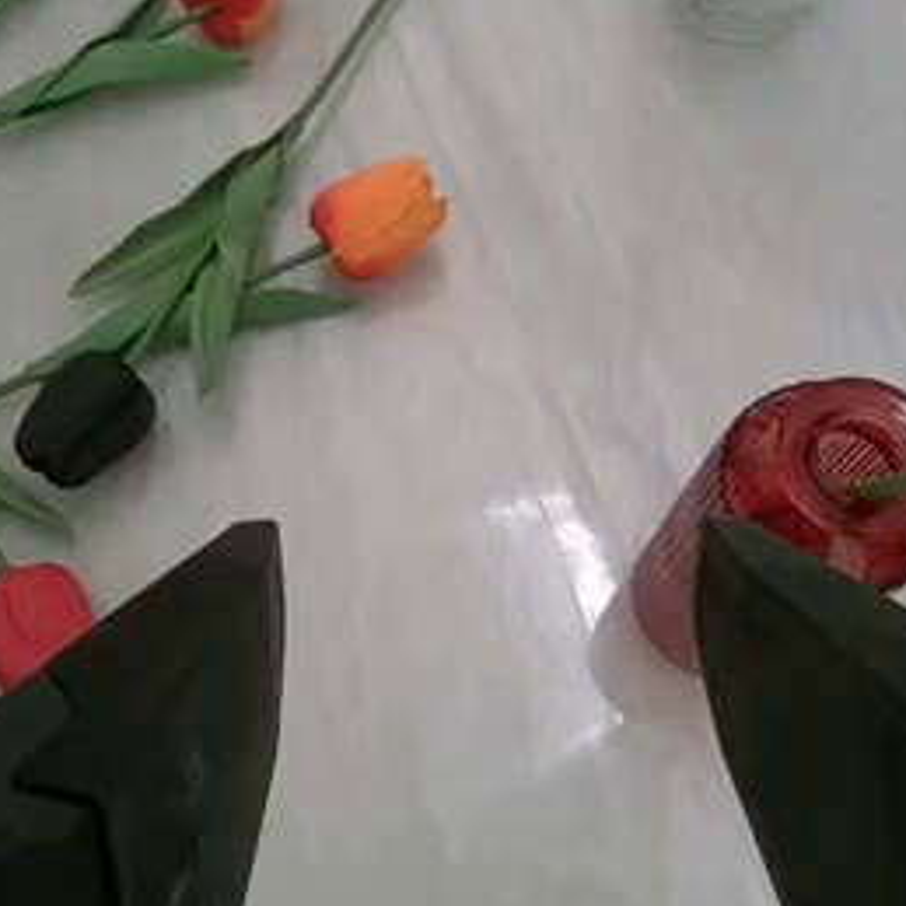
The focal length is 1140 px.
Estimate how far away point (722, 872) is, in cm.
31.6
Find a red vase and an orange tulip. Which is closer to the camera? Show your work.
Red vase: at (834, 432), depth ≈ 24.2 cm
Orange tulip: at (376, 215), depth ≈ 37.4 cm
Compare the depths: 24.2 < 37.4
Closer to the camera: red vase
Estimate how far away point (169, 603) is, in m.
0.084
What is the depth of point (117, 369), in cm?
35.2
